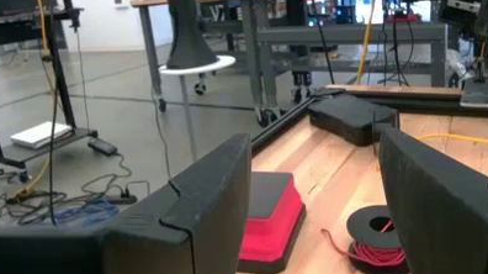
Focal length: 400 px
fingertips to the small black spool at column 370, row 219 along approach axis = 24.6cm
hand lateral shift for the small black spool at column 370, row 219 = right 8.1cm
